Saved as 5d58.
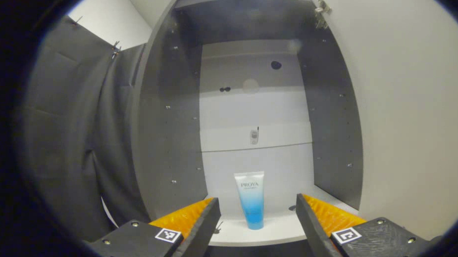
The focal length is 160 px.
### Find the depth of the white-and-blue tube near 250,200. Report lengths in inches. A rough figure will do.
11 inches

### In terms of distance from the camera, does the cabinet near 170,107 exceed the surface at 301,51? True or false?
false

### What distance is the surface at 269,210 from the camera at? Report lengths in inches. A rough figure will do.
14 inches

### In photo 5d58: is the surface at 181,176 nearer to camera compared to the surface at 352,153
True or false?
false

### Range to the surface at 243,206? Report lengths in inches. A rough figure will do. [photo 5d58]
11 inches

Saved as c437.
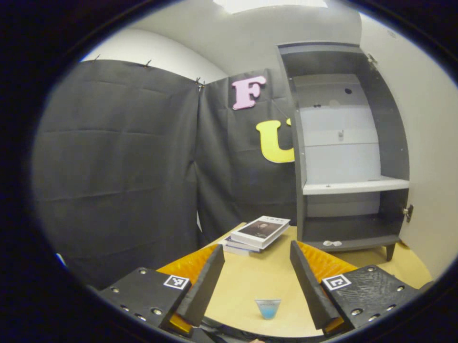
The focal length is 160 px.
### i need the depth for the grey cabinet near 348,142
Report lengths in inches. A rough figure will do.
21 inches

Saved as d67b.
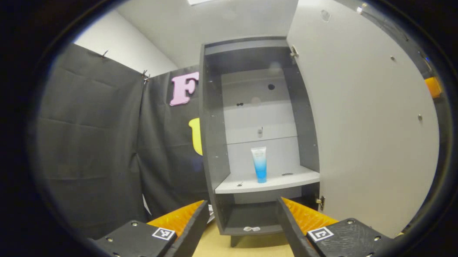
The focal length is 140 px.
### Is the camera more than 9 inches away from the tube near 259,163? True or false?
true

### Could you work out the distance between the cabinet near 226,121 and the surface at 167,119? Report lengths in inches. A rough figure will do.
25 inches

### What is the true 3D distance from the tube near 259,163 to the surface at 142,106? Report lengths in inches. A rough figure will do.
49 inches

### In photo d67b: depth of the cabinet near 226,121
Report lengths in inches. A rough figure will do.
30 inches

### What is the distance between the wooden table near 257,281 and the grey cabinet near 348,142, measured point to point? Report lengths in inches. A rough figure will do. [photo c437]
31 inches

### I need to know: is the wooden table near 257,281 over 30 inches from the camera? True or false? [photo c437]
false

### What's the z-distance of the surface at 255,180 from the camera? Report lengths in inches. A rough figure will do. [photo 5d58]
11 inches

